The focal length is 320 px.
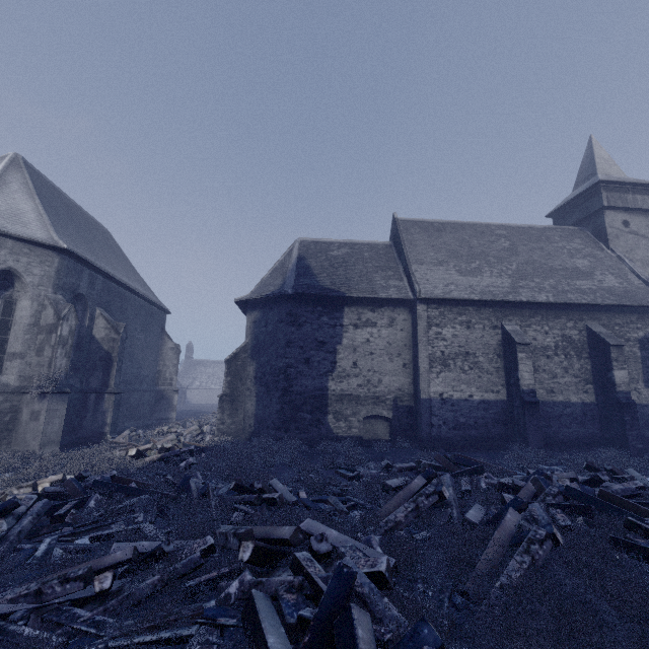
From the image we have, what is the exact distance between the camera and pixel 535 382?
49.7 feet

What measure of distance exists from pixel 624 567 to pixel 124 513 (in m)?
7.73

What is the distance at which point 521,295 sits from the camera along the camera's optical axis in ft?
51.8

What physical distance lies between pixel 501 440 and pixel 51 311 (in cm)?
1881

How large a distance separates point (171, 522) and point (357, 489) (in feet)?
13.0

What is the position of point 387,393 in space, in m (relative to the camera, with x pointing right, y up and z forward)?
(2.99, -3.28, 15.32)

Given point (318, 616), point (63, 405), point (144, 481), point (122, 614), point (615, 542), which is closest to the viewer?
point (318, 616)

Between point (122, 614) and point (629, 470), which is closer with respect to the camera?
point (122, 614)

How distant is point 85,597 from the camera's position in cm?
357

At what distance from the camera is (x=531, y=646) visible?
279 cm

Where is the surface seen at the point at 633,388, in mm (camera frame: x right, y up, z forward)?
(14660, -3057, 15406)

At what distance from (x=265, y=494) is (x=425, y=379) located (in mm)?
10098

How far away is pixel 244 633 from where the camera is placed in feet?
9.97

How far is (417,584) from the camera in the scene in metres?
3.97

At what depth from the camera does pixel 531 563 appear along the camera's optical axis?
13.2 feet

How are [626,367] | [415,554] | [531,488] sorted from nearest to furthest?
[415,554], [531,488], [626,367]

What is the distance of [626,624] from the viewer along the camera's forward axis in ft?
10.5

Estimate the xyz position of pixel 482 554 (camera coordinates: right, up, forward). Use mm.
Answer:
(2137, -3113, 4398)

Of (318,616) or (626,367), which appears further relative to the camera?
(626,367)

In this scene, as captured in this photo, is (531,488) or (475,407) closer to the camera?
(531,488)

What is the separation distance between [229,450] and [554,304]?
16299mm

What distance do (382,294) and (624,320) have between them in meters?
12.1

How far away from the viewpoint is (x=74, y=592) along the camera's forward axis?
3471mm
